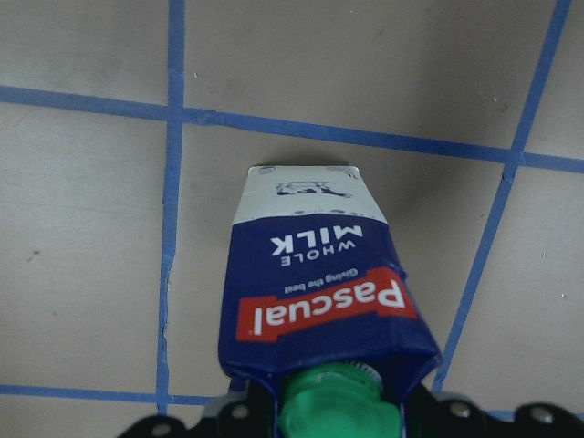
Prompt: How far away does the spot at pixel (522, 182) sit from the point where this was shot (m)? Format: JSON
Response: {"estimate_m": 0.309}

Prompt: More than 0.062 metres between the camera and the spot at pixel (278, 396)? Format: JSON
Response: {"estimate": true}

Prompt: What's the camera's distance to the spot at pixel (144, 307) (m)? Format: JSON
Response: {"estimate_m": 0.325}

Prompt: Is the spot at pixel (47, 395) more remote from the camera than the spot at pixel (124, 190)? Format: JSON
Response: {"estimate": true}

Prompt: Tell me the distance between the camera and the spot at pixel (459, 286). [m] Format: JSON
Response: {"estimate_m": 0.339}

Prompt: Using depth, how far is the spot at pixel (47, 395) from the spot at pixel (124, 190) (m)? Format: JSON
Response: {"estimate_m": 0.197}

